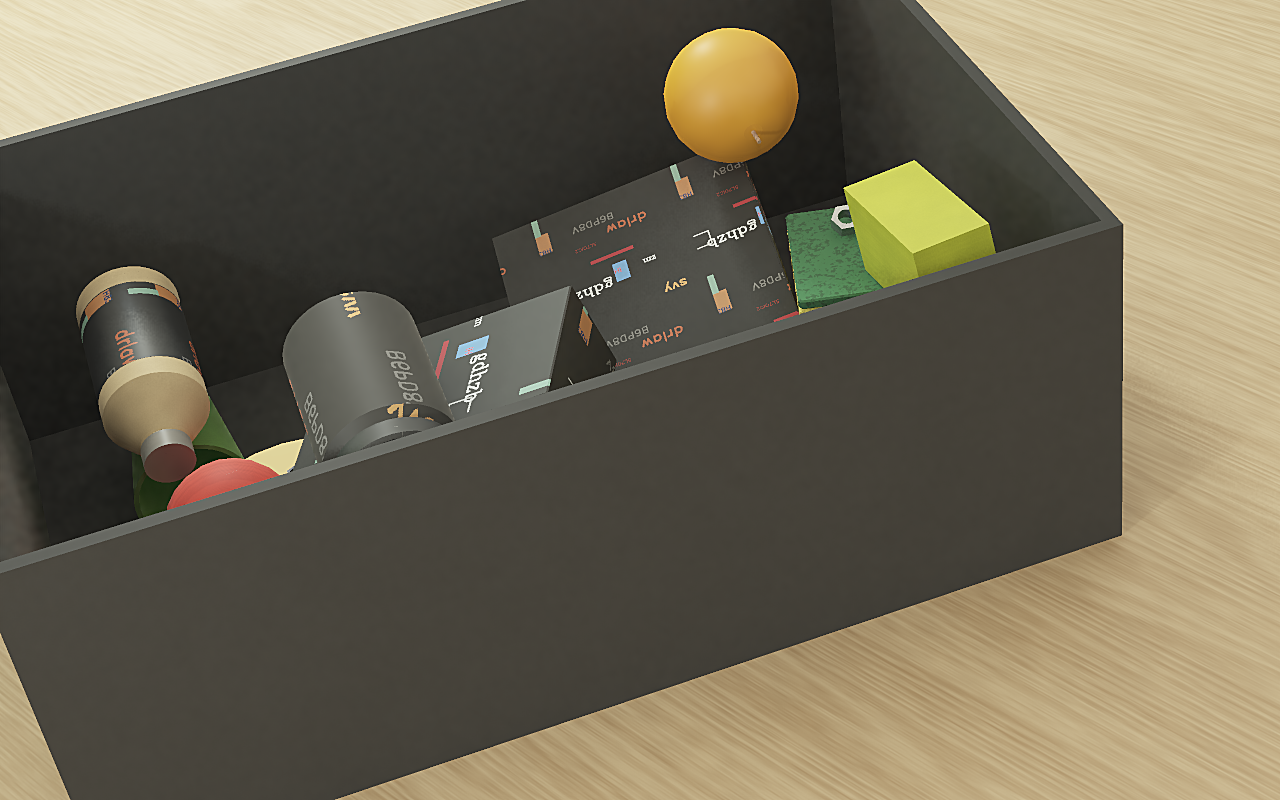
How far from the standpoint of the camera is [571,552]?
4.014ft

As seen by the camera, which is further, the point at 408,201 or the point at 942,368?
the point at 408,201

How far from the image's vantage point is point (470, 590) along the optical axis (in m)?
1.216

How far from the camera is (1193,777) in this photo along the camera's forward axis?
3.967 ft

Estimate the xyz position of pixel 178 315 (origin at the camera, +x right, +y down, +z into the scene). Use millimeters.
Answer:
(-280, -51, 1421)

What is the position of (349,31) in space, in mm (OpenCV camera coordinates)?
(-238, -302, 1922)

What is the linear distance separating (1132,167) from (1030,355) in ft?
1.417

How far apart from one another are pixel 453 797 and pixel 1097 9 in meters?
0.871

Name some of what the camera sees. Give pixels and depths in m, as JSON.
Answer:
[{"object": "bottle", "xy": [144, 368], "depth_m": 1.364}]

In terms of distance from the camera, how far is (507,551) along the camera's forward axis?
1.209 m

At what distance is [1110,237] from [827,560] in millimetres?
234

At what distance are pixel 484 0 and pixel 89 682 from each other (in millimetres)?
908

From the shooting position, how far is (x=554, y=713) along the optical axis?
4.226 ft

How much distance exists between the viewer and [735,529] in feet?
4.107

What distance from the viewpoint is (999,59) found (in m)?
1.764

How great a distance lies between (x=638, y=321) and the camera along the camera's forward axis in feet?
4.628

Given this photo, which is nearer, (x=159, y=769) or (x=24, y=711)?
(x=159, y=769)

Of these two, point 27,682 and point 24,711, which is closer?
point 27,682
